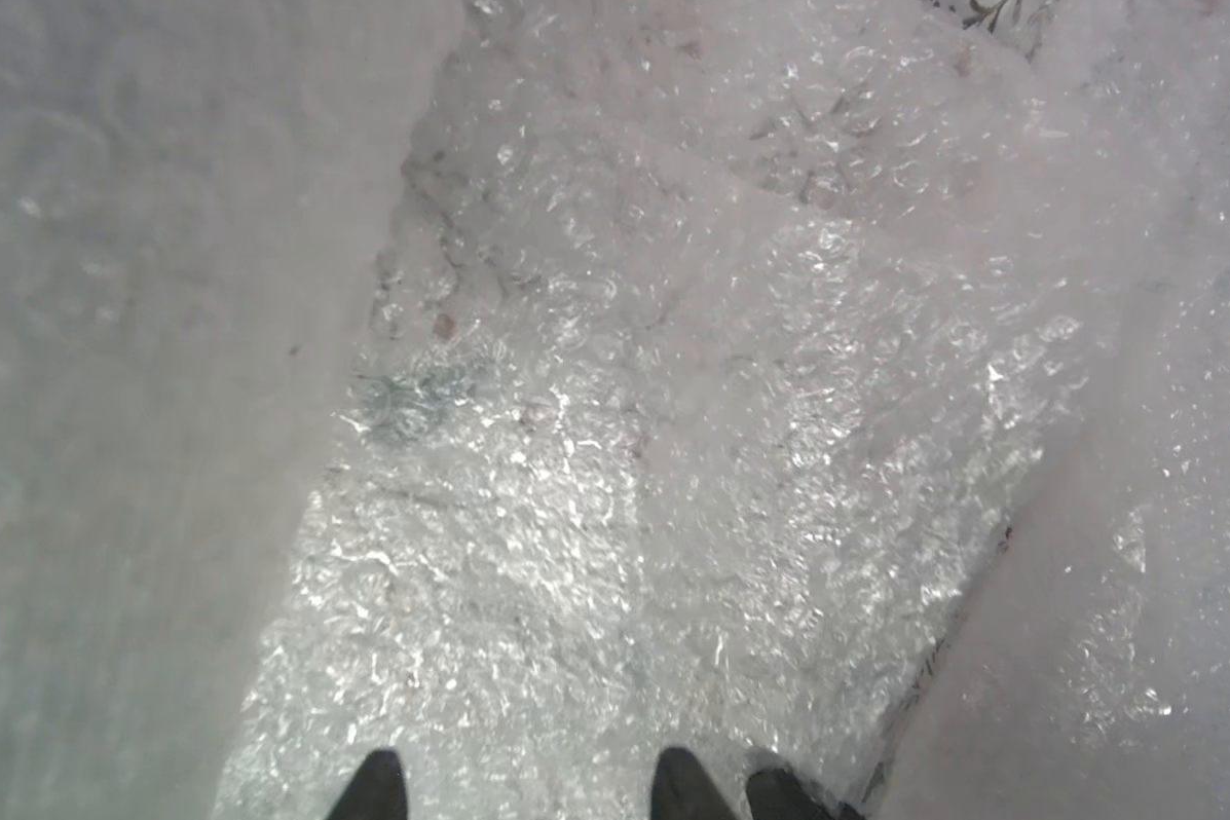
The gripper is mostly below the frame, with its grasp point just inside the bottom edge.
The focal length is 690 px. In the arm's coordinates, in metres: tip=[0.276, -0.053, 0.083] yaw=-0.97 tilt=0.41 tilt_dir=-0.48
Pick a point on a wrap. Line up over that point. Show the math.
Wrap: pixel (616, 478)
Going straight down, the gripper lands at: (427, 538)
Error right in the image ≈ 0.048 m
Error up in the image ≈ 0.007 m
Image right, in the arm's axes = (cos(yaw), sin(yaw)) = (cos(-0.97), sin(-0.97)) = (0.565, -0.825)
Image up, in the arm's axes = (-sin(yaw), cos(yaw)) = (0.825, 0.565)
Move = error right * image right + error up * image up = 0.048 * (0.565, -0.825) + 0.007 * (0.825, 0.565) = (0.033, -0.036) m
Target = tip + move = (0.276, -0.053) + (0.033, -0.036) = (0.309, -0.089) m
Length of the move = sqrt(0.033^2 + (-0.036)^2) = 0.049 m
Already lined up (within 0.02 m)? 0.049 >= 0.02, so no
